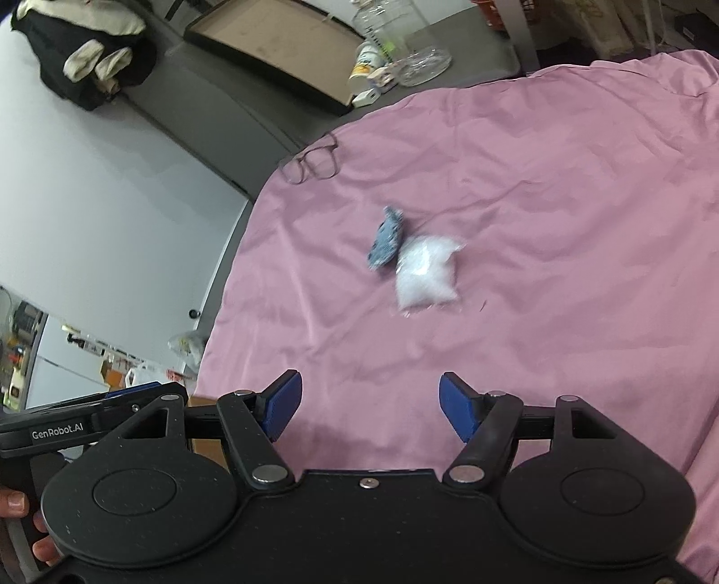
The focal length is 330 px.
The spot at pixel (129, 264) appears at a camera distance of 112 cm.
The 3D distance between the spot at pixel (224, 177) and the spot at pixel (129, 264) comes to 65 cm.
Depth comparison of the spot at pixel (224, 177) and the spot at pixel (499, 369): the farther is the spot at pixel (224, 177).
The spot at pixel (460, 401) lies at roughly 11 cm from the camera.
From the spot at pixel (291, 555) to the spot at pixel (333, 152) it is 50 cm.
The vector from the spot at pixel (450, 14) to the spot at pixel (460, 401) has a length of 94 cm.
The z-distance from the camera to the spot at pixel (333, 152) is 47 cm.
